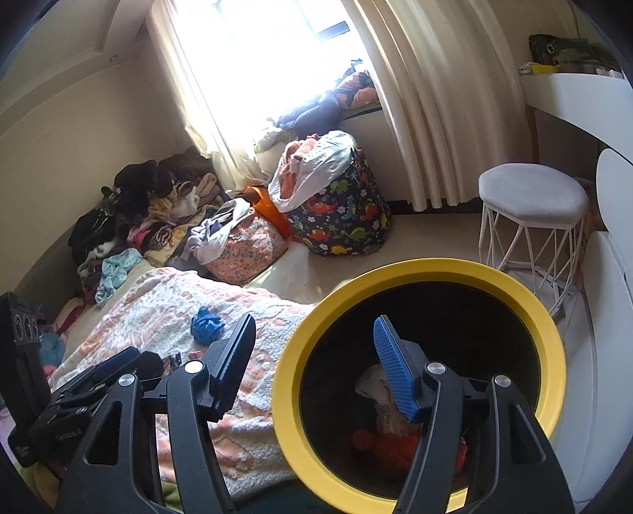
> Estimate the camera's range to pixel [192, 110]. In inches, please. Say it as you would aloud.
Fifty-eight inches
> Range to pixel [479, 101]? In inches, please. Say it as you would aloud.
Twenty-six inches
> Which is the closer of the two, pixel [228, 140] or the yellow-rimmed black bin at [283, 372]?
The yellow-rimmed black bin at [283, 372]
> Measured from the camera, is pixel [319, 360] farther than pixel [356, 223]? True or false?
False
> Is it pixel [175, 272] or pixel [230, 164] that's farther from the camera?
Pixel [230, 164]
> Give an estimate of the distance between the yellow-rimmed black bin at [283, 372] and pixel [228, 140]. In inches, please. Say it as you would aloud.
Sixty-six inches
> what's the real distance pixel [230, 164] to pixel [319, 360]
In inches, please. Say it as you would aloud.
Sixty-six inches
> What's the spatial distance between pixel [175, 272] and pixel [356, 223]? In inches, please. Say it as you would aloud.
Thirty-two inches
